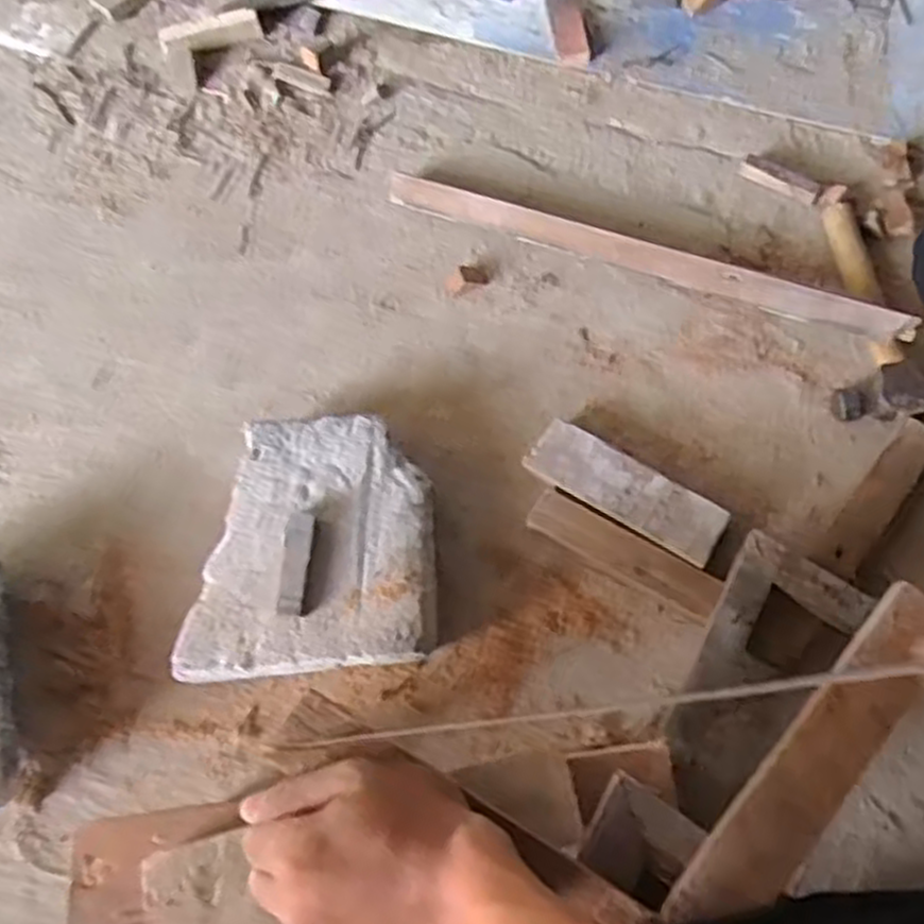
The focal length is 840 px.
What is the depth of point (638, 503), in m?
0.703
